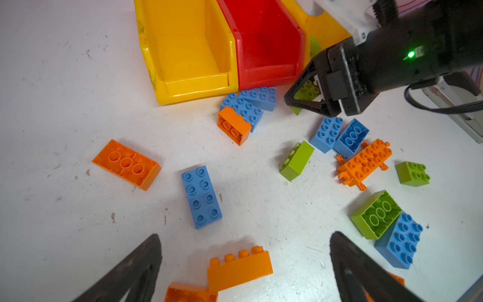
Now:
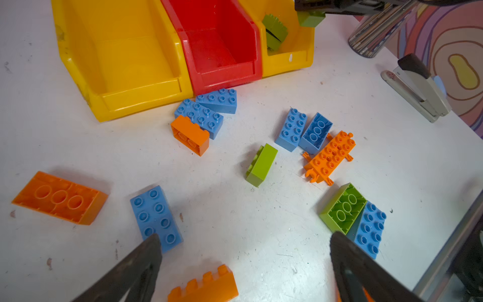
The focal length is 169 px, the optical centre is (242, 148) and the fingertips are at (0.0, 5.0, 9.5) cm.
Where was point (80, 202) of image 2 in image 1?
[141, 169]
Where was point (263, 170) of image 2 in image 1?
[299, 165]
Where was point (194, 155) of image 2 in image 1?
[234, 144]
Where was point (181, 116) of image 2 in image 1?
[227, 107]
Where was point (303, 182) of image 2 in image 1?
[336, 183]
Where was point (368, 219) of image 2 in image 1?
[403, 228]
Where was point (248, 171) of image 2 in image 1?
[285, 164]
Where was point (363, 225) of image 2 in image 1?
[397, 233]
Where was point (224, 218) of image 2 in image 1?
[259, 204]
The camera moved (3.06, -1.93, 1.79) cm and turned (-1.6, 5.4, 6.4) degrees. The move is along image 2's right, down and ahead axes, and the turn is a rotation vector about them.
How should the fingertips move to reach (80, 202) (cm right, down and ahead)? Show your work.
Match in image 1: (141, 169)
Lens distortion: small
Corrected for the turn = (141, 169) rotated by (1.6, -5.4, -6.4) degrees = (122, 178)
Shift in x = 122 - 80 = 42 px
Pixels from centre = 122 - 242 = -120 px
Depth = (focal length * move right - pixels from centre * move ahead) / shift = (169 * 3.06 - (-120) * 1.79) / 42 = (517.14 - (-214.8)) / 42 = 731.94 / 42 = 17.4 cm
Right of the camera ~ -16.7 cm
Down from the camera ~ 5.3 cm
Offset = (right, down, depth) - fingertips = (-16.7, 5.3, 17.4) - (0.0, 5.0, 9.5) = (-16.7, 0.3, 7.9) cm
Between the fingers? no
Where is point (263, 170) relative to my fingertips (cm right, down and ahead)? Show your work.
Match in image 1: (299, 165)
Lens distortion: small
Corrected for the turn = (299, 165) rotated by (1.6, -5.4, -6.4) degrees = (283, 154)
Shift in x = 283 - 263 = 20 px
Pixels from centre = 283 - 242 = 41 px
Depth = (focal length * move right - pixels from centre * move ahead) / shift = (169 * 3.06 - 41 * 1.79) / 20 = (517.14 - 73.39) / 20 = 443.75 / 20 = 22.2 cm
Right of the camera ~ 2.8 cm
Down from the camera ~ 2.7 cm
Offset = (right, down, depth) - fingertips = (2.8, 2.7, 22.2) - (0.0, 5.0, 9.5) = (2.8, -2.3, 12.7) cm
Between the fingers? no
